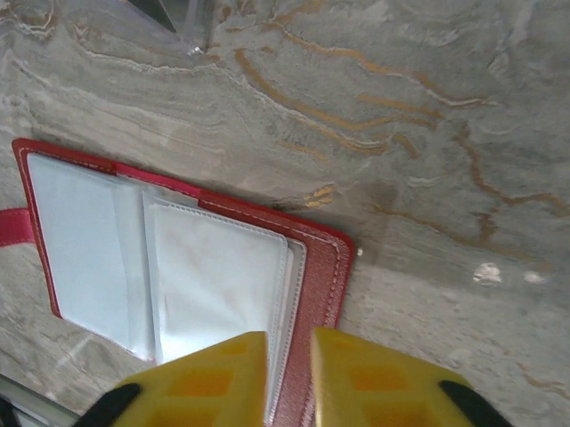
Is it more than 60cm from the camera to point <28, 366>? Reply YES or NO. NO
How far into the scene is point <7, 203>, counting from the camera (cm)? 18.9
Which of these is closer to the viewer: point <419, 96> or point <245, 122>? point <419, 96>
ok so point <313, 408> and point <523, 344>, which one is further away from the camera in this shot point <313, 408>
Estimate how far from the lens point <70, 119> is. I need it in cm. 14.4
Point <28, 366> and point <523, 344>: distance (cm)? 32.1
